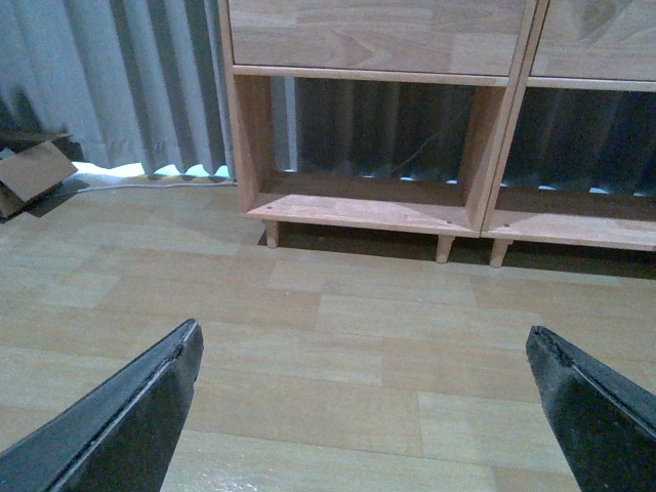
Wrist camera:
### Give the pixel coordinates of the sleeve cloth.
Can't see any sleeve cloth.

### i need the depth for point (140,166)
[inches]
54.3 in.

